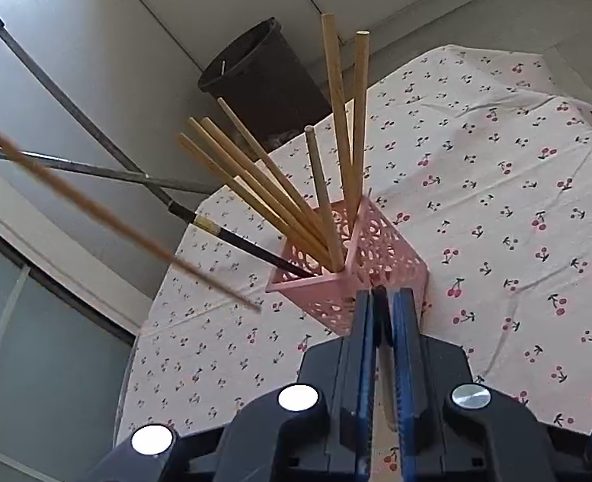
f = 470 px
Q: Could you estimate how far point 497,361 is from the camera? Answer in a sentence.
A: Looking through the camera, point 497,361 is about 29.9 centimeters away.
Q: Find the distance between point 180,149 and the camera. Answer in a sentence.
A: From where the picture was taken, point 180,149 is about 114.0 centimeters away.
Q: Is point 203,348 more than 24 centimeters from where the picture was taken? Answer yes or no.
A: Yes
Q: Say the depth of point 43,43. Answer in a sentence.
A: In camera coordinates, point 43,43 has a depth of 84.4 centimeters.
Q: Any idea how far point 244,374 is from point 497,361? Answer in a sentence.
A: Measured in 3D, the distance from point 244,374 to point 497,361 is 25.5 centimeters.
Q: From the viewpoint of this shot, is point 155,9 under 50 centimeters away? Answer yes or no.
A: No
